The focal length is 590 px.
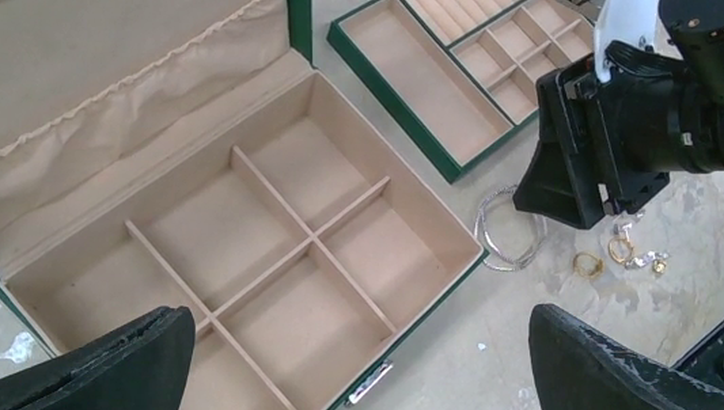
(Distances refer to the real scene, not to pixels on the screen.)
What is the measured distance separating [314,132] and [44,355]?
22.5 cm

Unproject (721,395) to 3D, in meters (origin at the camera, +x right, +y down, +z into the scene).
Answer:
(0.056, 0.029, 0.086)

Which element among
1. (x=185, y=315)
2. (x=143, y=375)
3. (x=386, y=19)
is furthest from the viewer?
(x=386, y=19)

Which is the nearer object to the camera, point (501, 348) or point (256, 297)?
point (256, 297)

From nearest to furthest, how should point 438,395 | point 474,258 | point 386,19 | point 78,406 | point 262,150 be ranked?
1. point 78,406
2. point 474,258
3. point 438,395
4. point 262,150
5. point 386,19

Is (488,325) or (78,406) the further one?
(488,325)

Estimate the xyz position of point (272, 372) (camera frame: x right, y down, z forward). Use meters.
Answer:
(-0.056, 0.105, 0.367)

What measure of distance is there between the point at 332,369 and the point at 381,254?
87 millimetres

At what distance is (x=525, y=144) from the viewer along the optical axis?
48.4 centimetres

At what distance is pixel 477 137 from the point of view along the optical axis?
47.5cm

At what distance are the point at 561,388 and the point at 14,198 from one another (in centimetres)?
28.3

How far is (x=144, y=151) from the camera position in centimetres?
34.5

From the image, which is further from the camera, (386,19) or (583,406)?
(386,19)

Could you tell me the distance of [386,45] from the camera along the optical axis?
485mm

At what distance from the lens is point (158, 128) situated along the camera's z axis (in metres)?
0.345

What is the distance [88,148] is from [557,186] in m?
0.281

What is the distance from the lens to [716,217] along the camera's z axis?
0.506 metres

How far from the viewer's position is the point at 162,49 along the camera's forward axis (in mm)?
313

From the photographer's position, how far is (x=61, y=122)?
0.960 ft

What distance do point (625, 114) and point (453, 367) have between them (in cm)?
20.1

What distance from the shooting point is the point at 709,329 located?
463 millimetres

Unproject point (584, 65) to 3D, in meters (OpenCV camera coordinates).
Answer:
(0.130, -0.081, 0.335)

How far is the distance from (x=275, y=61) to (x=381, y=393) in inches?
9.02
